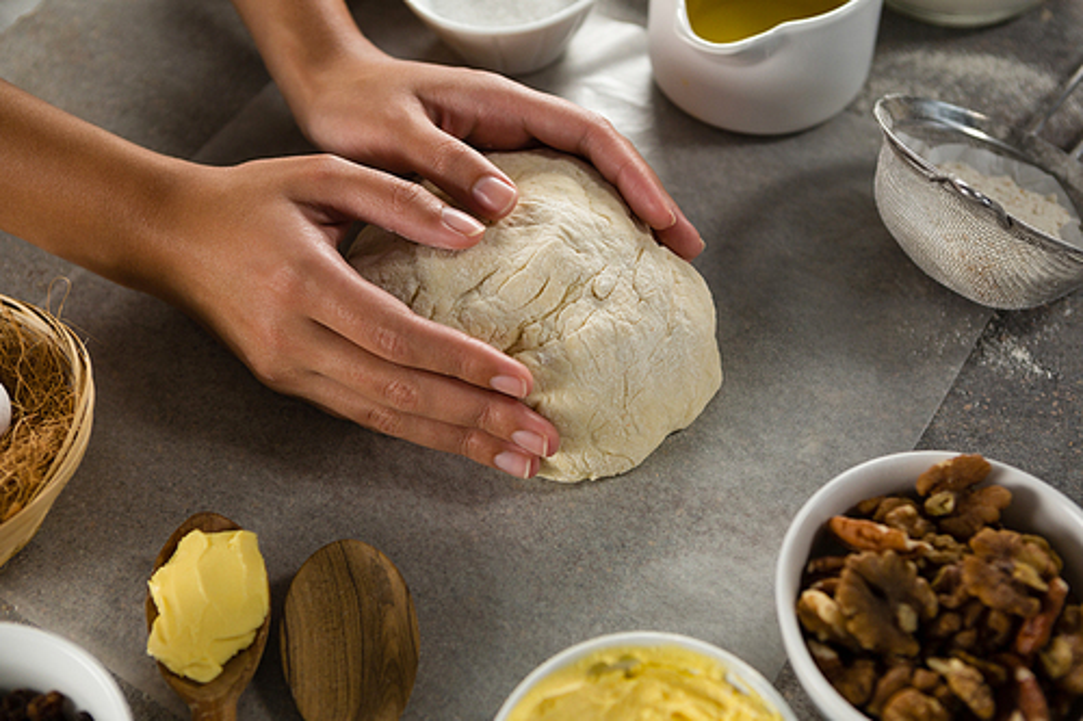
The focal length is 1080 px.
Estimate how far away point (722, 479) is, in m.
0.443
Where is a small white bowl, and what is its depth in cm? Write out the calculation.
Position in the image: (650, 641)
Endpoints: (533, 670), (774, 687)
Apparent size = √((774 − 533)² + (687 − 670)²) = 242 px
Physical size ≈ 8.1 cm
Distance from the camera = focal length × physical size / apparent size = 1080 × 8.1 / 242 = 36.1 cm
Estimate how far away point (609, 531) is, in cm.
43.3
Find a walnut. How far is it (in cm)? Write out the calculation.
Position in the image: (884, 602)
Endpoints: (863, 553), (908, 654)
Apparent size = √((908 − 863)² + (654 − 553)²) = 111 px
Physical size ≈ 3.6 cm
Distance from the camera = focal length × physical size / apparent size = 1080 × 3.6 / 111 = 35.0 cm
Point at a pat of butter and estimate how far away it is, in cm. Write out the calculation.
Position in the image: (209, 602)
Endpoints: (178, 674), (239, 531)
Apparent size = √((239 − 178)² + (674 − 531)²) = 155 px
Physical size ≈ 5.6 cm
Distance from the camera = focal length × physical size / apparent size = 1080 × 5.6 / 155 = 39.0 cm
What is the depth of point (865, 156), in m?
0.533
